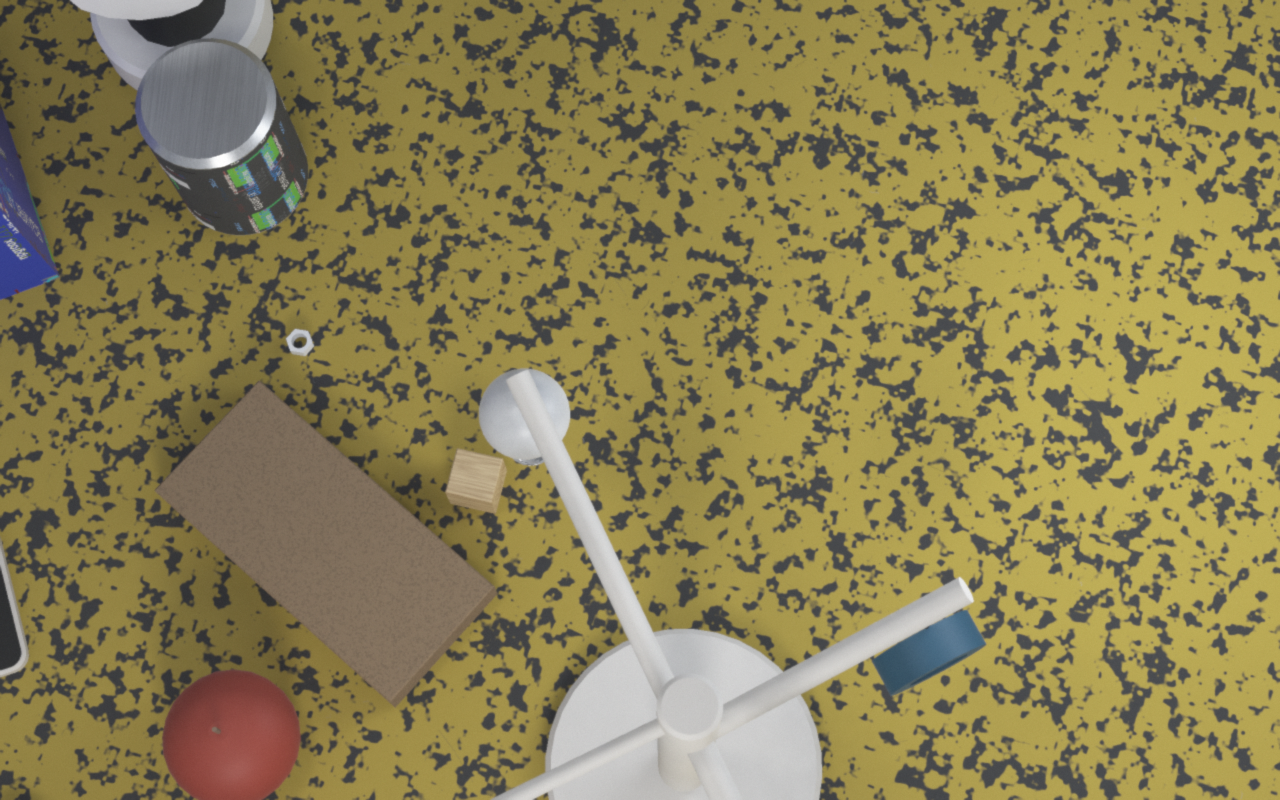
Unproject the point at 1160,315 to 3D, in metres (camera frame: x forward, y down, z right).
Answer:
(1.152, -0.047, 0.292)

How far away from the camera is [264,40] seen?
46.75 inches

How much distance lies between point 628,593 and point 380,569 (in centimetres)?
21.9

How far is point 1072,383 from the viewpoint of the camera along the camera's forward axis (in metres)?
1.14

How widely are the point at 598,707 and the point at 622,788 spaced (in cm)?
4.4

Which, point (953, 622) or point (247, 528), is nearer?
point (953, 622)

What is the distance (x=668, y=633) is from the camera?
43.09 inches

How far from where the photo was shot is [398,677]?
107.9 cm

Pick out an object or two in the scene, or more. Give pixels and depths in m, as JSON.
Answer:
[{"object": "nut", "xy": [295, 336], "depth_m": 1.150}]

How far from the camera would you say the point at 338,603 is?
109.0 centimetres

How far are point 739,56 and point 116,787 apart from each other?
1.761ft

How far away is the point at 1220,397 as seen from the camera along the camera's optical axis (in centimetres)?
113.9

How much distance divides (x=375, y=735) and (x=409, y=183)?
1.030ft

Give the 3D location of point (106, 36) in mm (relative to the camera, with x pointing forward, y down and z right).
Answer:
(1166, -206, -302)

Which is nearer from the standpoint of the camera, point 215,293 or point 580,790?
point 580,790

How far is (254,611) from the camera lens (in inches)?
43.85

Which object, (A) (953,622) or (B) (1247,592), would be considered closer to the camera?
(A) (953,622)

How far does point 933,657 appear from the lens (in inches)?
38.74
